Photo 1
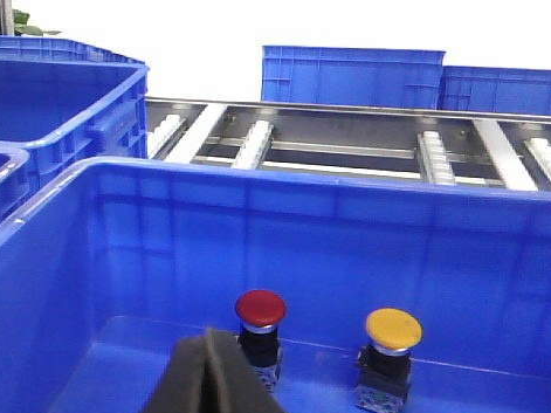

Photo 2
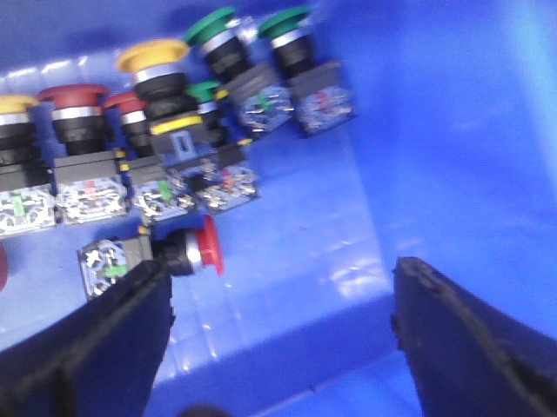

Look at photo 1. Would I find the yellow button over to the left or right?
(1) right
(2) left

1

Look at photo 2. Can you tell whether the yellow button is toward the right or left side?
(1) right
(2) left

2

